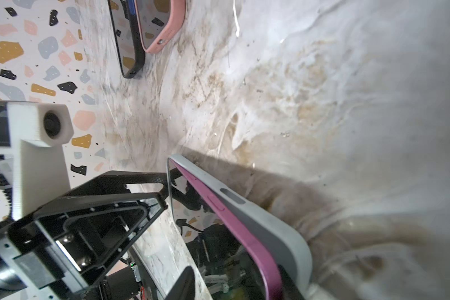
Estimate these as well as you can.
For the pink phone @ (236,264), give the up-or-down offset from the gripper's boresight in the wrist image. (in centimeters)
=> up: 0.2
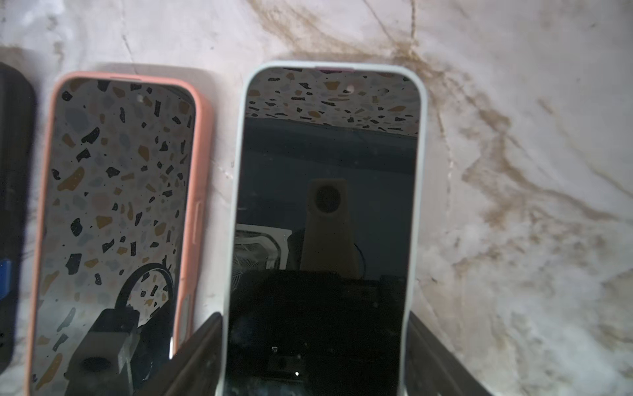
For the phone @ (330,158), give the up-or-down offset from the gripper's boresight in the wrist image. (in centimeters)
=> up: 5.7
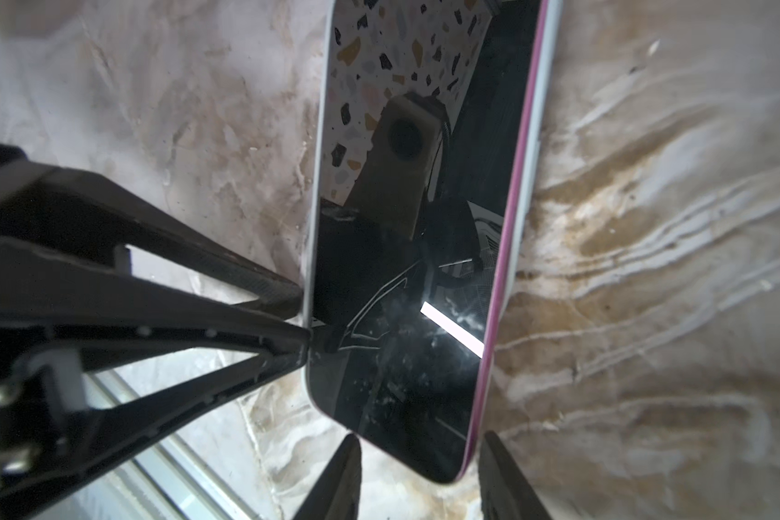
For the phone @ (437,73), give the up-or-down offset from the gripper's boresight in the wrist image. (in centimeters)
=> up: 9.6
